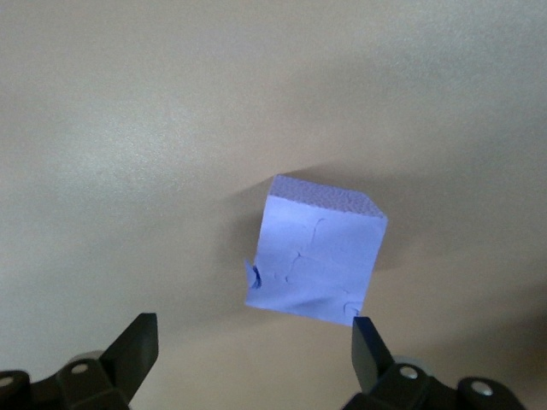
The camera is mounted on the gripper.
Input: which one closer to camera, the surface at 27,204 or the surface at 61,15?
[A] the surface at 27,204
[B] the surface at 61,15
Output: [B]
Input: How far is the surface at 272,197 from me, looking through this camera?
[A] 41 mm
[B] 21 mm
[C] 157 mm
[D] 80 mm
Output: [C]
Input: nearer the camera? the surface at 529,103 or the surface at 398,336
[A] the surface at 529,103
[B] the surface at 398,336
Output: [A]
